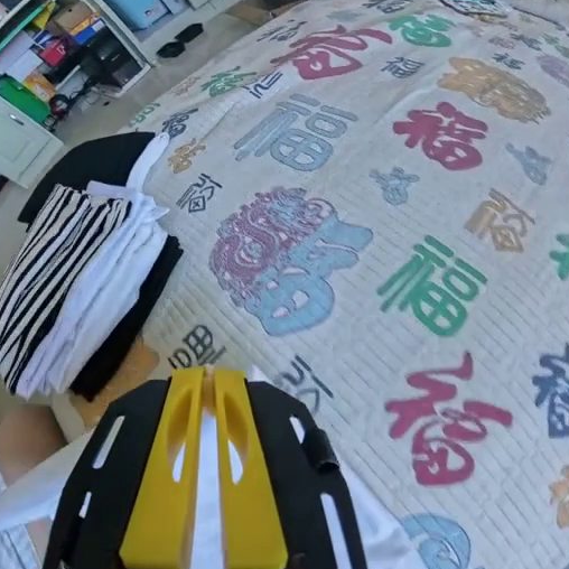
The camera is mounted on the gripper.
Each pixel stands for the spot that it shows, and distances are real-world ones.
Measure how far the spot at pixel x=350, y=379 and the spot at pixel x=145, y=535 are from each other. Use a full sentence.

The vector from the spot at pixel x=350, y=379 to the spot at pixel x=145, y=535 has a length of 23.5 centimeters.

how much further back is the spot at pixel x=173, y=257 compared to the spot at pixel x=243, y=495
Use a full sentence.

Behind the spot at pixel x=243, y=495, at a greater camera distance, sits the spot at pixel x=173, y=257, by 28.6 centimeters.

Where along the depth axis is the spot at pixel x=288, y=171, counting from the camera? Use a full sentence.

From the viewpoint of this photo, the spot at pixel x=288, y=171 is 37.1 centimeters away.

